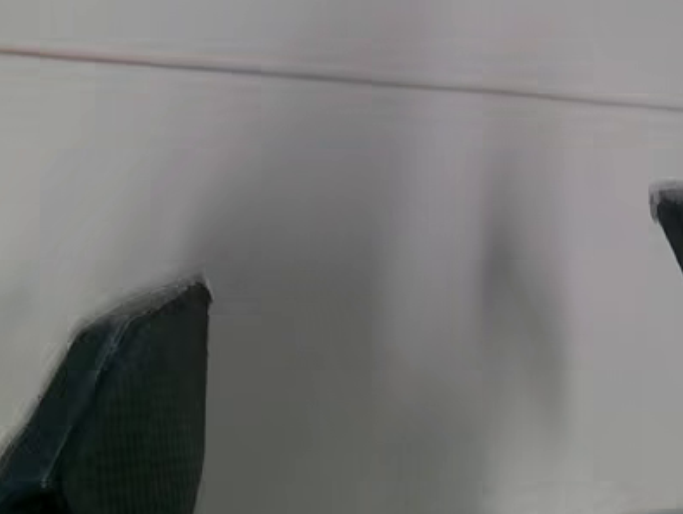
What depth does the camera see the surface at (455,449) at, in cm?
14.5 centimetres.
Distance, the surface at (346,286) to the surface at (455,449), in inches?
1.7 inches.
